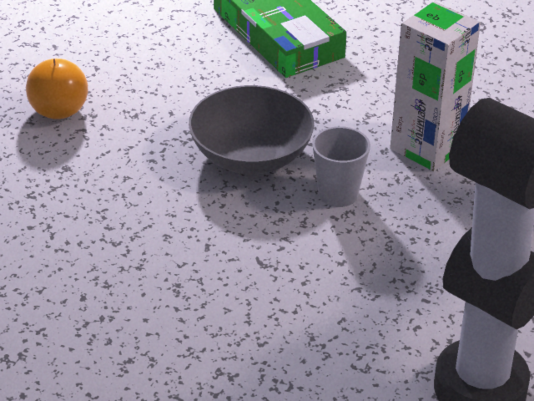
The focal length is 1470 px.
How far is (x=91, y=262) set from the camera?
5.763ft

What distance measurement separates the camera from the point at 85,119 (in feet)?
6.465

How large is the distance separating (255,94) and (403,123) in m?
0.204

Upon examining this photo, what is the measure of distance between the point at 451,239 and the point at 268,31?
1.461 ft

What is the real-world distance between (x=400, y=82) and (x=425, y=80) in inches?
1.61

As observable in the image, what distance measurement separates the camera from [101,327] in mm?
1675

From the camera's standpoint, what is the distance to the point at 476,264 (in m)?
1.464

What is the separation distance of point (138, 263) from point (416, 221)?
349 millimetres

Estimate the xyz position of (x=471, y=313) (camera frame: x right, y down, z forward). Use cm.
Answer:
(21.0, 11.7, 151.2)

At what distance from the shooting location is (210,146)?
1.911 metres

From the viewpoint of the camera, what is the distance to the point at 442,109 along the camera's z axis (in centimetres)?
183.6

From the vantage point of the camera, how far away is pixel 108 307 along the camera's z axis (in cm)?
170.0

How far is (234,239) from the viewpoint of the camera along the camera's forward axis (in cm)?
179.2

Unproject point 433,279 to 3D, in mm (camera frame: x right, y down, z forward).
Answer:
(198, 94, 1743)

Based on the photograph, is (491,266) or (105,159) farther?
(105,159)

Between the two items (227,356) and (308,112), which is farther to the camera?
(308,112)

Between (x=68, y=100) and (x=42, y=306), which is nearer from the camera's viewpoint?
(x=42, y=306)
